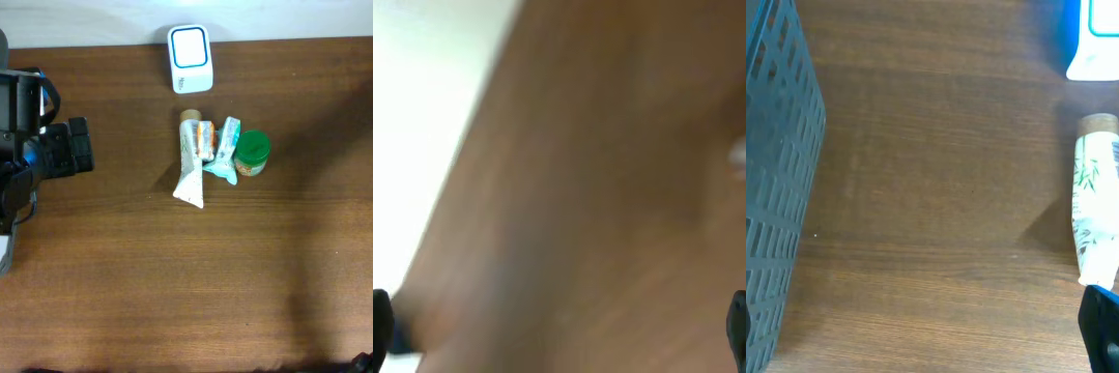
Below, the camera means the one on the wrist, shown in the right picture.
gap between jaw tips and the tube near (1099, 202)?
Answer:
36 centimetres
